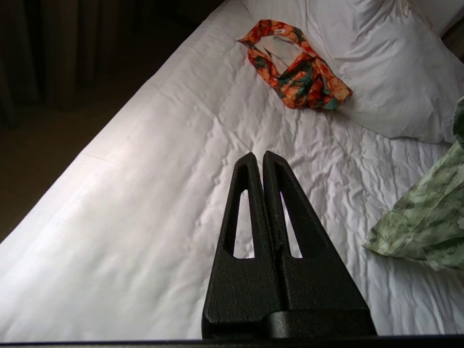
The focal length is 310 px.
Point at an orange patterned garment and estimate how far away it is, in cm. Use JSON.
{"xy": [299, 76], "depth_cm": 105.3}
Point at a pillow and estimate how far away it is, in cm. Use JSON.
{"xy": [387, 62], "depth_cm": 106.4}
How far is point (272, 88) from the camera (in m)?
1.090
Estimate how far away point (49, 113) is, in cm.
135.0
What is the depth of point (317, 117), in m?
1.095
